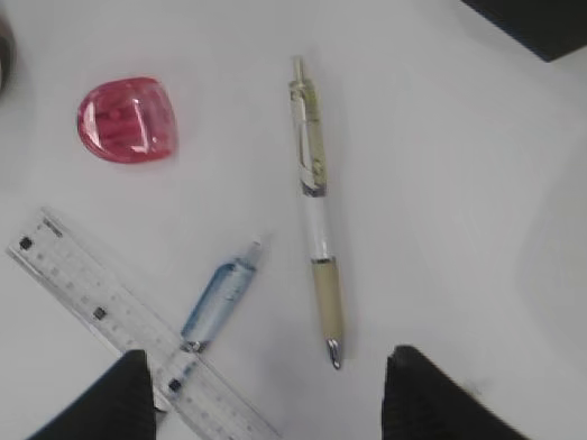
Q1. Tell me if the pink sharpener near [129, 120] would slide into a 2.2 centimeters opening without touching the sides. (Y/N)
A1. N

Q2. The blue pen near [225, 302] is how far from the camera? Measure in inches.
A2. 10.6 inches.

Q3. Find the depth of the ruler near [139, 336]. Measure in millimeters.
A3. Maybe 280 millimeters.

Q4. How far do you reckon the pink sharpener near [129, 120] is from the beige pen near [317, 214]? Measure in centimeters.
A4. They're about 9.7 centimeters apart.

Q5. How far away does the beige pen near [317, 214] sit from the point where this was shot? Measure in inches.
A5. I'd estimate 10.4 inches.

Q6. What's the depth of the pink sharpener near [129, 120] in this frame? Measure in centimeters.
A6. Estimated at 25.2 centimeters.

